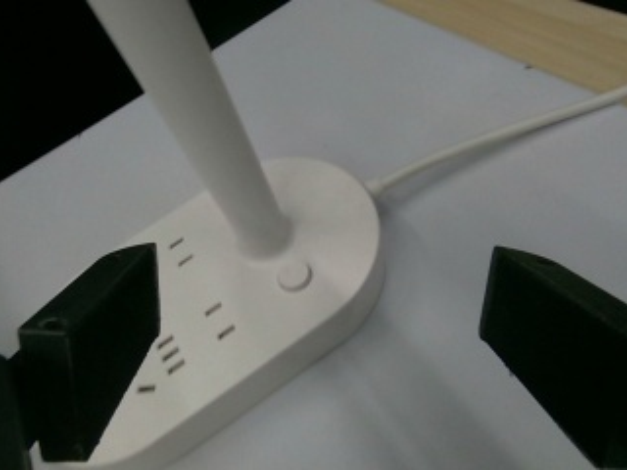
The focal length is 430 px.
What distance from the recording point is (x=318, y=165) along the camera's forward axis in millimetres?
217

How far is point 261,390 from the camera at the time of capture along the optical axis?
17.8 cm

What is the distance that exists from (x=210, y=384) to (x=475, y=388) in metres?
0.10

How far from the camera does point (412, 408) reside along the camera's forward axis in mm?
173

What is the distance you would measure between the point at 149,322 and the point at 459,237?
0.16 metres

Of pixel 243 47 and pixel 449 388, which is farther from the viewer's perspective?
pixel 243 47

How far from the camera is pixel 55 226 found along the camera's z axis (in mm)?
279

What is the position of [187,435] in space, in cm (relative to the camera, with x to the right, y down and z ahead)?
(-5.1, 8.1, 16.7)

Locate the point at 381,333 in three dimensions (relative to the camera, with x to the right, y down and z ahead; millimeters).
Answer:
(30, 44, 193)

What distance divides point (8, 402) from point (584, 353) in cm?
8.7

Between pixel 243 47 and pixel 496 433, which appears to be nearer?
pixel 496 433

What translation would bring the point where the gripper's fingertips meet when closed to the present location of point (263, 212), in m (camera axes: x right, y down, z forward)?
(-0.019, -0.015, 0.057)

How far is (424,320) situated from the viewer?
19.3cm

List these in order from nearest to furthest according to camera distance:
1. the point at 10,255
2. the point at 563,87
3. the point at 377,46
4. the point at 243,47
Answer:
1. the point at 563,87
2. the point at 10,255
3. the point at 377,46
4. the point at 243,47

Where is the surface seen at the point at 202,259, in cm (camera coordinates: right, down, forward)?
(-5.3, 1.2, 19.8)

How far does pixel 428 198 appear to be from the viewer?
0.23 m

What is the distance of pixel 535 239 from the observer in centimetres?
20.3

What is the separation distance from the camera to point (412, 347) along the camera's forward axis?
0.19m

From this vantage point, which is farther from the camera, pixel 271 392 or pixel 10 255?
pixel 10 255

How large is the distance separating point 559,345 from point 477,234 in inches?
5.41

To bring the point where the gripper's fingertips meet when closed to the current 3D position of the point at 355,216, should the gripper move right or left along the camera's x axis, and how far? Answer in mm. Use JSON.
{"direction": "right", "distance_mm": 19}

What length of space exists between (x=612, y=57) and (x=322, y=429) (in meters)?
0.26

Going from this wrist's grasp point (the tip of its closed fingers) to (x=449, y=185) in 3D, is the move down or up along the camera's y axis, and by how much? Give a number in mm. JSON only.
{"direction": "up", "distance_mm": 33}

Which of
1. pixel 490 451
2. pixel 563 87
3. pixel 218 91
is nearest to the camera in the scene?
pixel 218 91

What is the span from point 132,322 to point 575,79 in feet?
0.90

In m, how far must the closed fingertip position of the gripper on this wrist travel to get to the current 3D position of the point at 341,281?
0.07

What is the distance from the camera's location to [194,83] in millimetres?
116
